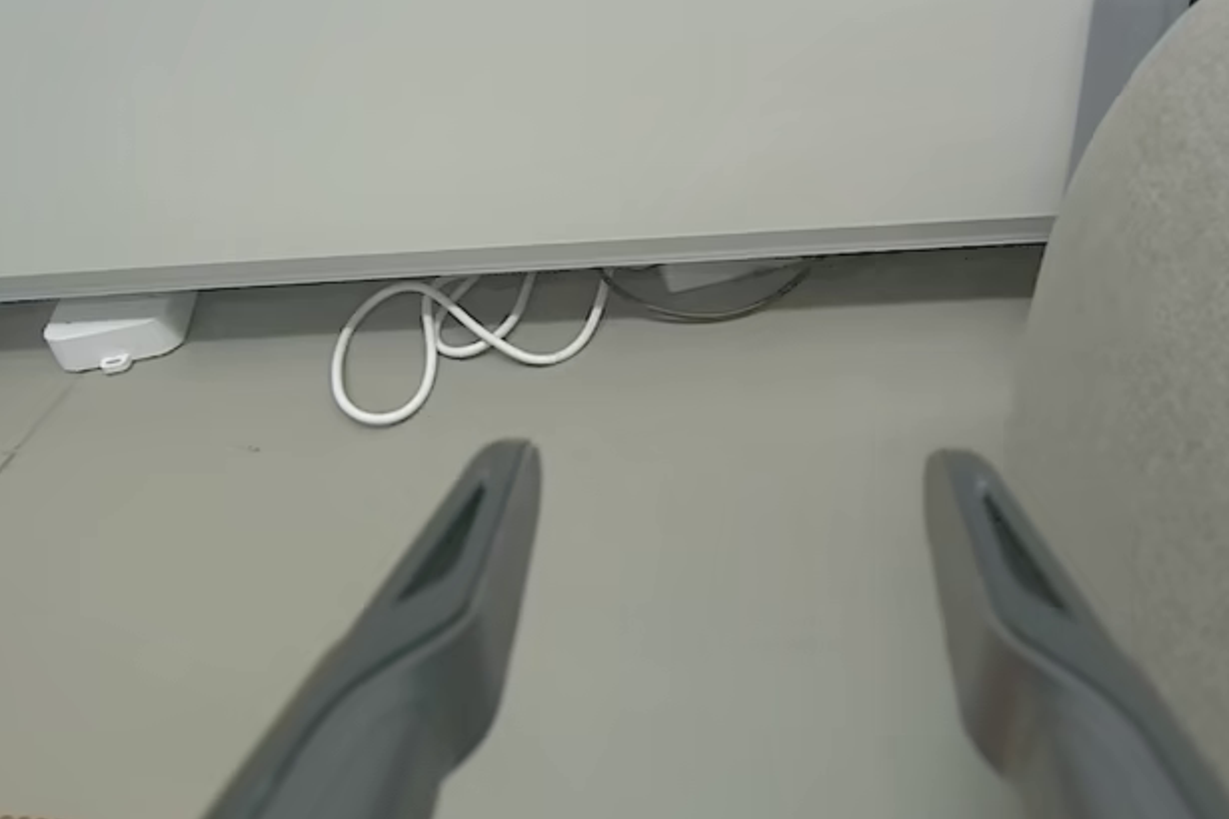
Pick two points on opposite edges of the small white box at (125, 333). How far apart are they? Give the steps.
Actual size ~ 9.9 cm
Opposite edges: (47, 339), (186, 329)
Size in pixels = sqrt((186 - 47)**2 + (339 - 329)**2) = 139 px
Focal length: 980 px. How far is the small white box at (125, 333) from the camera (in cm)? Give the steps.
Distance from the camera = focal length * actual size / size in pixels = 980 * 9.9 / 139 = 69.8 cm
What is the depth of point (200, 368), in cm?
73.2
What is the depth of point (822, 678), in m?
0.502
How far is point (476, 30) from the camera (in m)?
0.568
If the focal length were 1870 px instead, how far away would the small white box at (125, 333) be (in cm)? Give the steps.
Distance from the camera = focal length * actual size / size in pixels = 1870 * 9.9 / 139 = 133.2 cm
